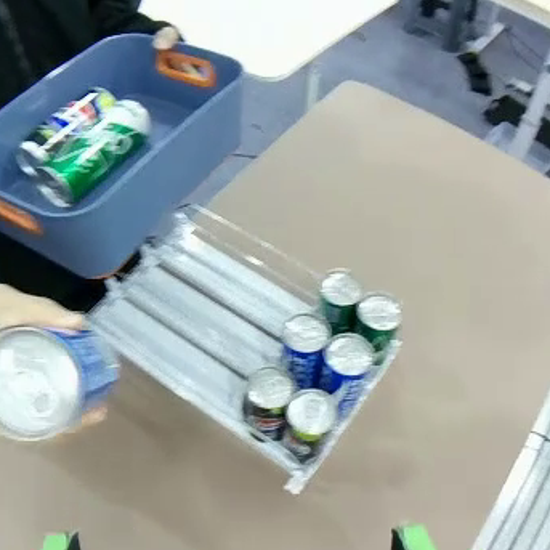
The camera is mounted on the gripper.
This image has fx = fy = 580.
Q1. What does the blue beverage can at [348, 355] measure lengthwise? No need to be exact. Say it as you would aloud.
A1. seven centimetres

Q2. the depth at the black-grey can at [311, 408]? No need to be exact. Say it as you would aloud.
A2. sixty centimetres

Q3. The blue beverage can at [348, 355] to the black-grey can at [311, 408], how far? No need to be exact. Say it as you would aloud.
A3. seven centimetres

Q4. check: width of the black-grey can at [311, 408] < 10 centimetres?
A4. yes

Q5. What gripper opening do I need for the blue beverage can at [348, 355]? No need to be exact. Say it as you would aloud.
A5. five centimetres

